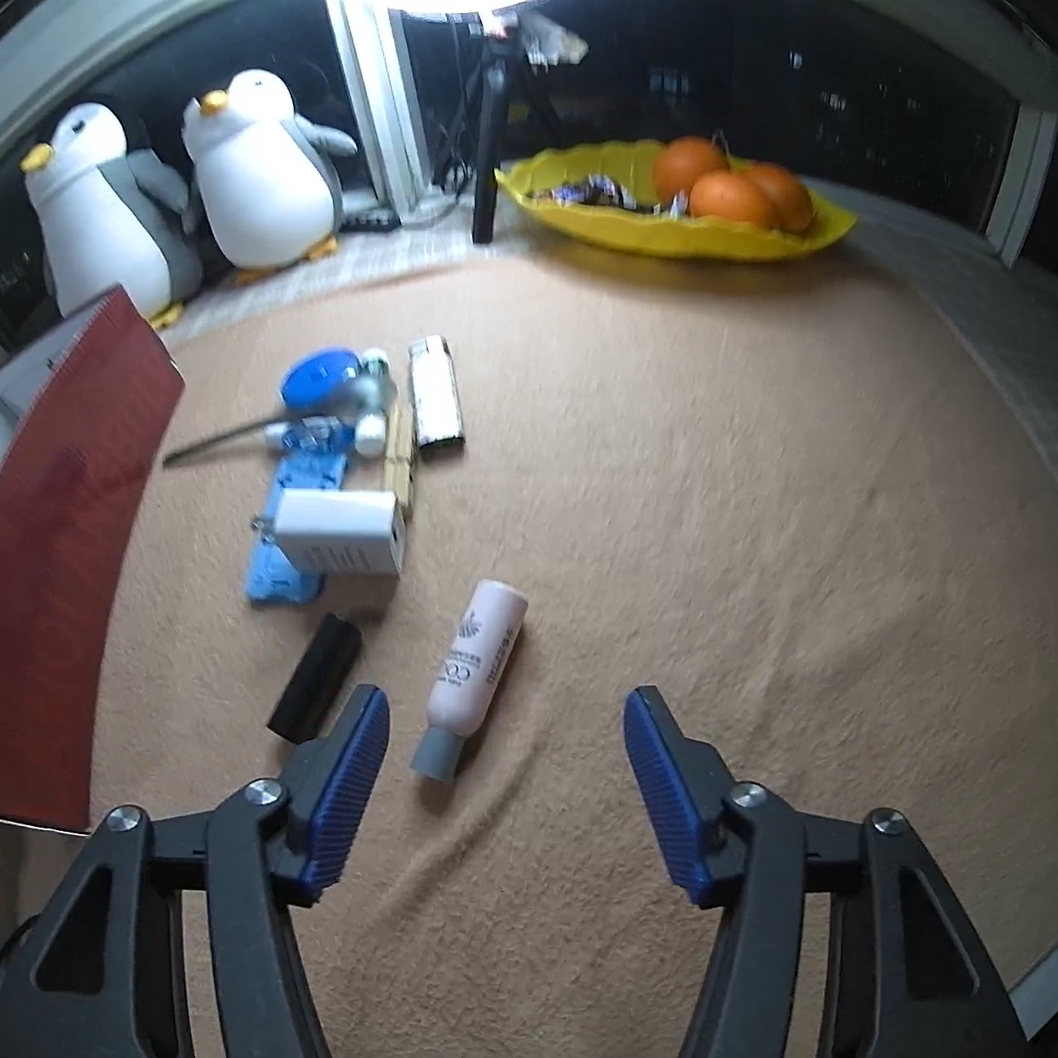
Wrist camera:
What is the depth value of the pink bottle? Answer in metres. Format: JSON
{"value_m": 0.166}
I'd like to know the width of the pink bottle. Answer in metres. Format: JSON
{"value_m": 0.020}
Guess the length of the pink bottle. Answer in metres. Format: JSON
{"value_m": 0.073}
The tan felt-like cloth and the black lamp stand: which of them is farther from the lens? Format: JSON
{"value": "black lamp stand"}
Measure the straight-line distance from the pink bottle at [474, 672] to the tan felt-like cloth at [788, 505]. Answer in metres. Format: JSON
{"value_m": 0.160}
